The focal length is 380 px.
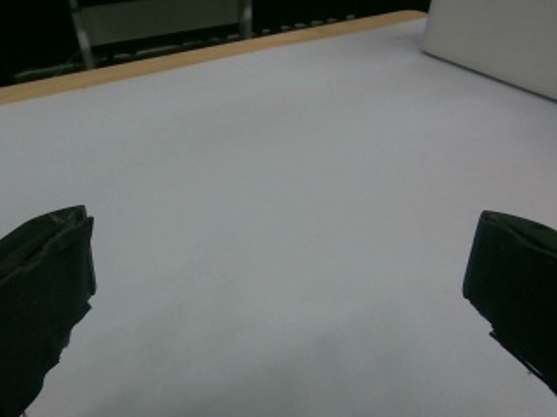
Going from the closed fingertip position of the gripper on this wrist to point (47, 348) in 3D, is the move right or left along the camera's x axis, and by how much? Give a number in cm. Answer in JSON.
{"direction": "left", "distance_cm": 4.4}

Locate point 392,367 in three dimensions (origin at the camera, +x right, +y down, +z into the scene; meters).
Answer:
(0.050, 0.071, 0.172)

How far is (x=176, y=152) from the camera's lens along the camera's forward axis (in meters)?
0.288

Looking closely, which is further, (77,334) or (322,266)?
(322,266)

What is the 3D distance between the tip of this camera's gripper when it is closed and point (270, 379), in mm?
82

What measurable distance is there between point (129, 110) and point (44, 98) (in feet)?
0.308

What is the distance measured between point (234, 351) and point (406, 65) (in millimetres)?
392

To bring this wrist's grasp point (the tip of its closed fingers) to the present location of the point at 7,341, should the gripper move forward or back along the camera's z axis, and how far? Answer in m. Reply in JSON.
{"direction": "back", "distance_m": 0.056}

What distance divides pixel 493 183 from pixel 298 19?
8.268 feet

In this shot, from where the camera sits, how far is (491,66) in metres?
0.414

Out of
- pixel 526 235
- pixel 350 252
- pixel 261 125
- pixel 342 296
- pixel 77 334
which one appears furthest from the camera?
pixel 261 125

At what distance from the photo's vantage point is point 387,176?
0.915ft

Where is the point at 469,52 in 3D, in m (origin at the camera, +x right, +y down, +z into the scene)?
(0.204, -0.168, 0.426)

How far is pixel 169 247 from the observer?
214mm

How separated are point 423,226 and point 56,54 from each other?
1811 mm

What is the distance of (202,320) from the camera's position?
0.593ft

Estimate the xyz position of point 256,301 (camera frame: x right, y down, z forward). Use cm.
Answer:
(-1.1, 4.7, 19.2)

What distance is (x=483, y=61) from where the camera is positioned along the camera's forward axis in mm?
419

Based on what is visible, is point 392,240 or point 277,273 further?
point 392,240

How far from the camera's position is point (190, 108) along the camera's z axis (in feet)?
1.125

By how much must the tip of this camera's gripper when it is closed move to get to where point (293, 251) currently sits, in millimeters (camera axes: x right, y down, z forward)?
(9, 17, 105)

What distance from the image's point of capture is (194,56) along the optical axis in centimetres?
48.1

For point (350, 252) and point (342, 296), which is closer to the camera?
point (342, 296)

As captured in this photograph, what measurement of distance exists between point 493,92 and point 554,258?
1.262 ft

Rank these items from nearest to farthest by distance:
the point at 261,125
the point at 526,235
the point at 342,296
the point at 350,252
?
the point at 526,235 → the point at 342,296 → the point at 350,252 → the point at 261,125

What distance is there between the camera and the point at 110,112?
0.330 m

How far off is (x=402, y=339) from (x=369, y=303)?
0.023 meters
